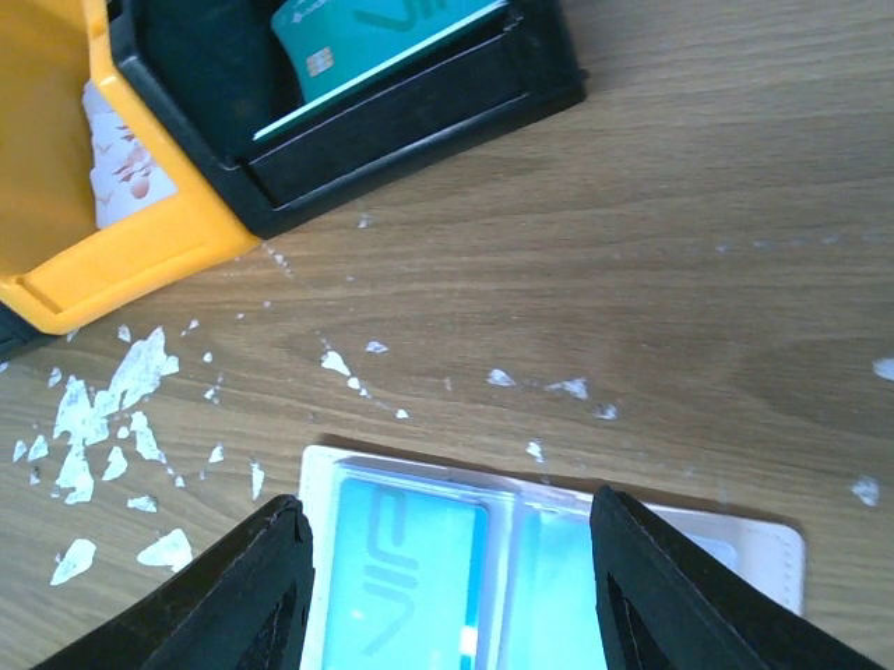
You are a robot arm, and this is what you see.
[request] After a 70 mm push forward along its pointing axis, is the end effector still shy of the teal credit card located at (340,42)?
[1] No
[2] Yes
[reply] [2] Yes
[request] What's the lateral misalignment of the teal credit card located at (340,42) relative to the jaws?
[1] left by 41 mm
[2] right by 41 mm
[reply] [1] left by 41 mm
